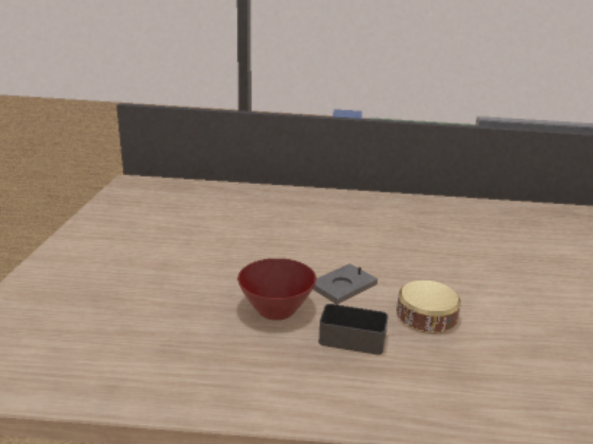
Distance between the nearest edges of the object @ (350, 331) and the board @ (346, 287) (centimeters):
4.8
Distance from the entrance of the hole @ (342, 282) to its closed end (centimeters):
0.6
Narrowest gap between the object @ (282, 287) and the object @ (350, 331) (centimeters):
2.6
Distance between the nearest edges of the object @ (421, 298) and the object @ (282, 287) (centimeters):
11.6
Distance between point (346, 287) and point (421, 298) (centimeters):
12.4
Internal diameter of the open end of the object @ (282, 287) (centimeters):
10.2
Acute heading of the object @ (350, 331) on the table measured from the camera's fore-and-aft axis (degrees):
77
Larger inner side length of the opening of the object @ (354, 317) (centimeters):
8.0
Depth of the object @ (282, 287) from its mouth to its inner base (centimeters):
4.9
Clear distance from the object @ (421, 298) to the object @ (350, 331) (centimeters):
3.5
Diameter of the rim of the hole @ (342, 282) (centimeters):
3.0
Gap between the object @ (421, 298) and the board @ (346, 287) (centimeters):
5.7
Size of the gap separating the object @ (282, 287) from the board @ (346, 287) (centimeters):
3.5
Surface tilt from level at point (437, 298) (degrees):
0
